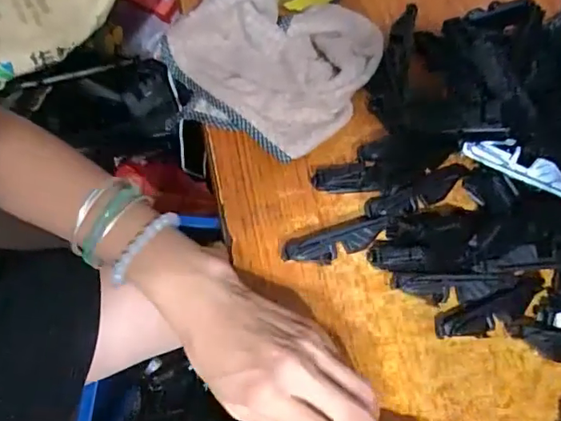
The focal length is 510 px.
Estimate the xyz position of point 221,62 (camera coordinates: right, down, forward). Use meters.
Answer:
(-0.048, -0.118, 0.407)

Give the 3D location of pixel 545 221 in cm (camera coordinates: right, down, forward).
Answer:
(17.0, 0.8, 35.2)

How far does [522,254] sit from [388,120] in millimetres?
135

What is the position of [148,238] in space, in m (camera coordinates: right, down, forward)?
(-0.082, 0.018, 0.306)

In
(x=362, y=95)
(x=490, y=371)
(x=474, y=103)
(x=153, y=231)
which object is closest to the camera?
(x=153, y=231)

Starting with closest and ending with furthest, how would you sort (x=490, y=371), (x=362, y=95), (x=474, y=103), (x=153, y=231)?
(x=153, y=231)
(x=490, y=371)
(x=474, y=103)
(x=362, y=95)

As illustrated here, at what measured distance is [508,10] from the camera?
0.441 meters

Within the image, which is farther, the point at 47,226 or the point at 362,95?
the point at 362,95

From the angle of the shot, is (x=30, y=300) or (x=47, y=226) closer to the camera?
(x=47, y=226)

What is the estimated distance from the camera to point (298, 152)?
0.375 m

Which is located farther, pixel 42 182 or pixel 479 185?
pixel 479 185

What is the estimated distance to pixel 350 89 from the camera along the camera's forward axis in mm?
387

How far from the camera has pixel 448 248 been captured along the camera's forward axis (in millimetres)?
349

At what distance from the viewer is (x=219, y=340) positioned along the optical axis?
28.1 cm

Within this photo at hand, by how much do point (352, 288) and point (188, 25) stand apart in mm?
235

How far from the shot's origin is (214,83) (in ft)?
1.338

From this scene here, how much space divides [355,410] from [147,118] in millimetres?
594

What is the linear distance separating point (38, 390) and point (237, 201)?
10.89 inches

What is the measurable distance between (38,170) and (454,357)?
29.5cm

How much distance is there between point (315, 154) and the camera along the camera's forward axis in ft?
1.292

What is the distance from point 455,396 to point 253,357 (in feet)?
0.473

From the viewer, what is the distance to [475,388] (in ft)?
1.095

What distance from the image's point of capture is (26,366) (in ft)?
1.462
